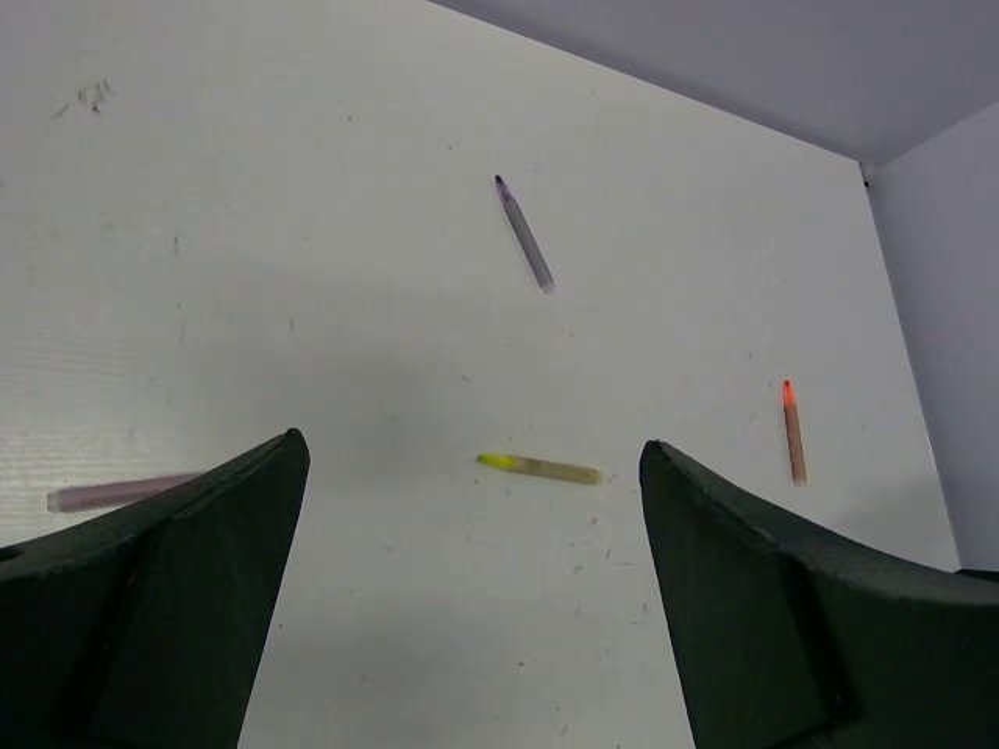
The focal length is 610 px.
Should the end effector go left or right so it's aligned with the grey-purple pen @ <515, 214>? right
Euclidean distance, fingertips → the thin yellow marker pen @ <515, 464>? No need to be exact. 30 cm
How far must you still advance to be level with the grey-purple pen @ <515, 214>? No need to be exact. 35 cm
